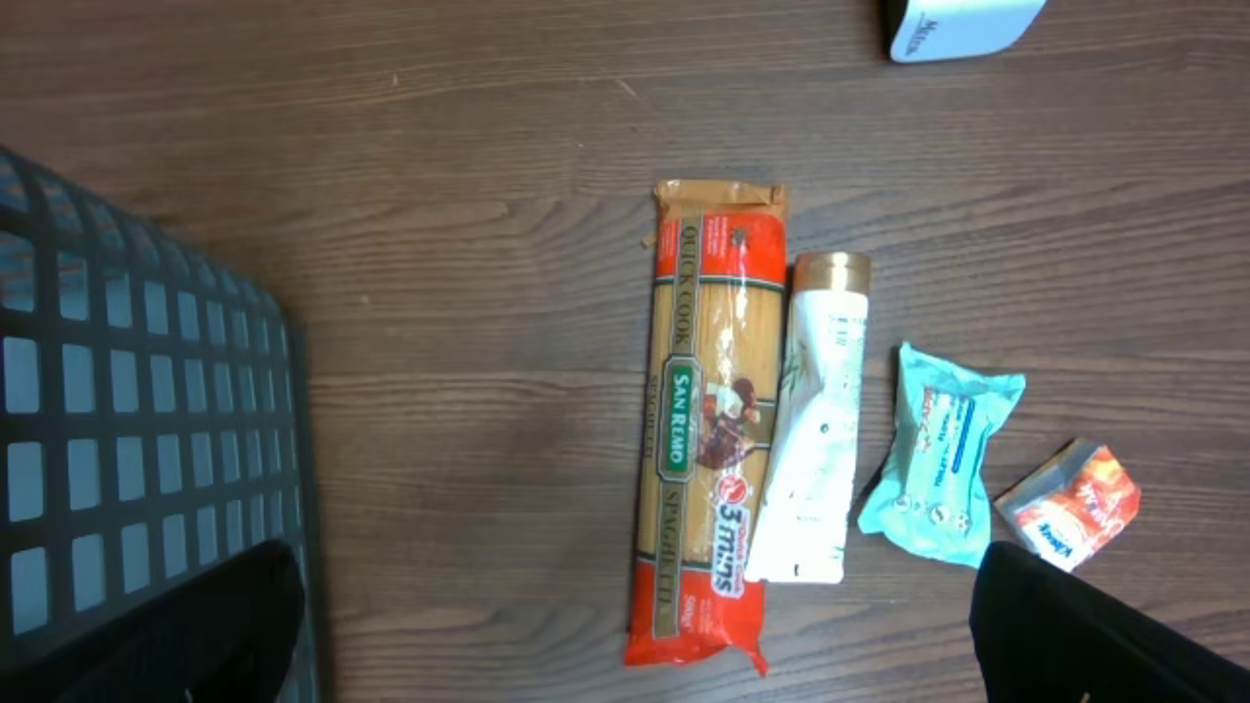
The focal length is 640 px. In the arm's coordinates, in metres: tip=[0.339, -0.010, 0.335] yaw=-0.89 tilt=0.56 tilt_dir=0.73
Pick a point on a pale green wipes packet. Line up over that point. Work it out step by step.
Pale green wipes packet: at (926, 506)
Going straight down, the gripper lands at: (639, 456)
Offset right in the image ~ 0.181 m
Offset up in the image ~ -0.029 m
Image right, in the arm's axes = (cos(yaw), sin(yaw)) = (cos(-0.89), sin(-0.89)) = (0.629, -0.777)
Image up, in the arm's axes = (-sin(yaw), cos(yaw)) = (0.777, 0.629)
Move = offset right * image right + offset up * image up = 0.181 * (0.629, -0.777) + (-0.029) * (0.777, 0.629) = (0.091, -0.159) m
Target = tip + move = (0.339, -0.010) + (0.091, -0.159) = (0.430, -0.169) m
Length of the move = sqrt(0.091**2 + (-0.159)**2) = 0.183 m
Lined up before moving (within 0.02 m)? 0.183 >= 0.02, so no
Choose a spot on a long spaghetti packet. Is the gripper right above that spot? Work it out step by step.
Long spaghetti packet: at (713, 370)
Going straight down, the gripper lands at: (639, 456)
Offset right in the image ~ 0.047 m
Offset up in the image ~ 0.057 m
Image right, in the arm's axes = (cos(yaw), sin(yaw)) = (cos(-0.89), sin(-0.89)) = (0.629, -0.777)
Image up, in the arm's axes = (-sin(yaw), cos(yaw)) = (0.777, 0.629)
Move = offset right * image right + offset up * image up = 0.047 * (0.629, -0.777) + 0.057 * (0.777, 0.629) = (0.074, -0.001) m
Target = tip + move = (0.339, -0.010) + (0.074, -0.001) = (0.413, -0.011) m
Length of the move = sqrt(0.074**2 + (-0.001)**2) = 0.074 m
Lined up (within 0.02 m)? 0.074 >= 0.02, so no
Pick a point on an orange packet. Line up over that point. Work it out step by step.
Orange packet: at (1075, 500)
Going straight down, the gripper lands at: (639, 456)
Offset right in the image ~ 0.269 m
Offset up in the image ~ -0.024 m
Image right, in the arm's axes = (cos(yaw), sin(yaw)) = (cos(-0.89), sin(-0.89)) = (0.629, -0.777)
Image up, in the arm's axes = (-sin(yaw), cos(yaw)) = (0.777, 0.629)
Move = offset right * image right + offset up * image up = 0.269 * (0.629, -0.777) + (-0.024) * (0.777, 0.629) = (0.151, -0.224) m
Target = tip + move = (0.339, -0.010) + (0.151, -0.224) = (0.490, -0.234) m
Length of the move = sqrt(0.151**2 + (-0.224)**2) = 0.270 m
Lined up before moving (within 0.02 m)? 0.270 >= 0.02, so no
